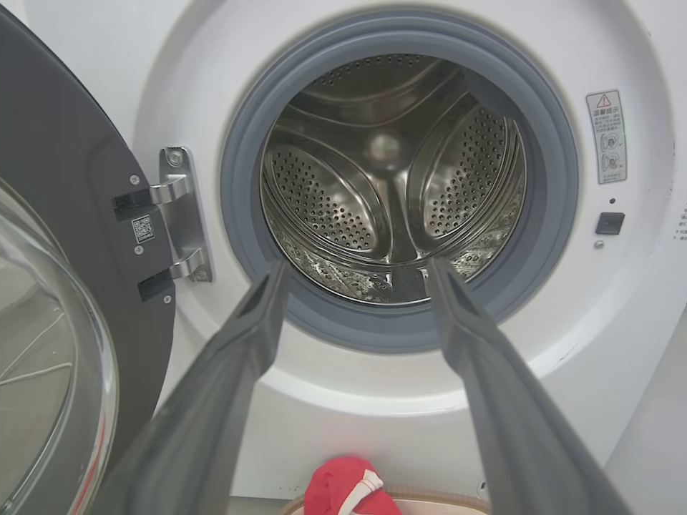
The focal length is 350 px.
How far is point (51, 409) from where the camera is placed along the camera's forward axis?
26.7cm

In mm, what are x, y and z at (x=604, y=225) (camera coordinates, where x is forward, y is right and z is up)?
(323, 253, 31)

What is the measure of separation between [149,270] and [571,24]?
15.72 inches

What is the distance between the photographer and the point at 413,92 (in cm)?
62.7

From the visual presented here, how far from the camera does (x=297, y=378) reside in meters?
0.448

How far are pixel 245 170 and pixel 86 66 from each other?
0.483 feet

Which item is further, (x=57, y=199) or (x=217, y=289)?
(x=217, y=289)

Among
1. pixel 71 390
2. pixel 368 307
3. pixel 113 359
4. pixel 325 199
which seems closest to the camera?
pixel 113 359

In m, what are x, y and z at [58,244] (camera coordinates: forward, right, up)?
(0.247, -0.195, 0.009)

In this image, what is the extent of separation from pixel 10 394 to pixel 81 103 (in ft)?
0.674

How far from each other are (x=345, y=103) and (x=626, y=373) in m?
0.589

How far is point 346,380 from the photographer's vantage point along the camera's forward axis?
44.6 cm

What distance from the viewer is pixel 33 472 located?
0.252 m

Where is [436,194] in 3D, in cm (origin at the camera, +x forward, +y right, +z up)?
(73.0, 19.4, 13.2)

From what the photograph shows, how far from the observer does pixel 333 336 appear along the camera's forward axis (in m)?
0.415

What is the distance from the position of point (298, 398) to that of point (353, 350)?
0.092 meters

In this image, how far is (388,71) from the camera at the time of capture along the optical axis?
605 mm

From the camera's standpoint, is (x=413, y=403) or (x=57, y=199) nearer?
(x=57, y=199)

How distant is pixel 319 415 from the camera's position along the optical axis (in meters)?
0.449

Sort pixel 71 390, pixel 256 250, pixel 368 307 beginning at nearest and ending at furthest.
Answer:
1. pixel 71 390
2. pixel 256 250
3. pixel 368 307

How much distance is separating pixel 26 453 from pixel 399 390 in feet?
1.157

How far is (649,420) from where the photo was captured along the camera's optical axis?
2.143 ft

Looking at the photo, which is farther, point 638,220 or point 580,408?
point 580,408
